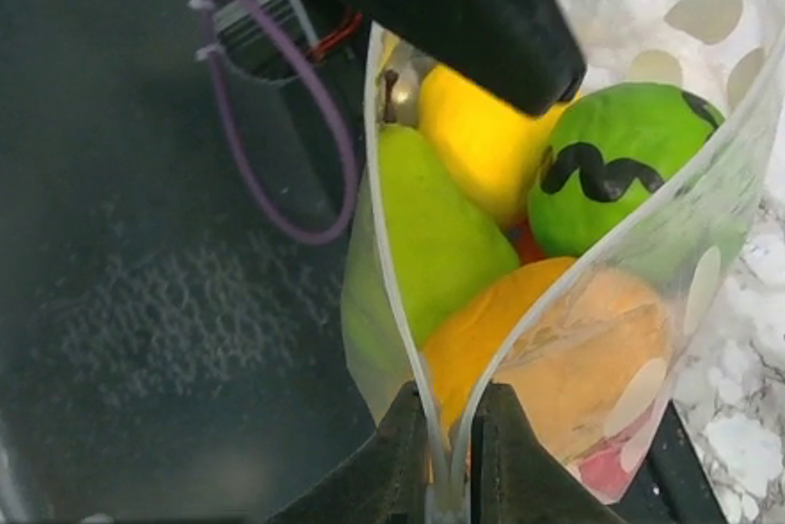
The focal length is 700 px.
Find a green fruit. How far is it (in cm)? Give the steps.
Pixel: (626, 137)
Opposite edges: (529, 224), (680, 89)
Size in the image = sqrt((680 - 529)**2 + (224 - 89)**2) = 203 px
True size ~ 6.8 cm
Distance = focal length * true size / size in the image = 700 * 6.8 / 203 = 23.4 cm
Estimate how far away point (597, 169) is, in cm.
22.4
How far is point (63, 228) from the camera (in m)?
0.538
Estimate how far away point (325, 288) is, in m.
0.496
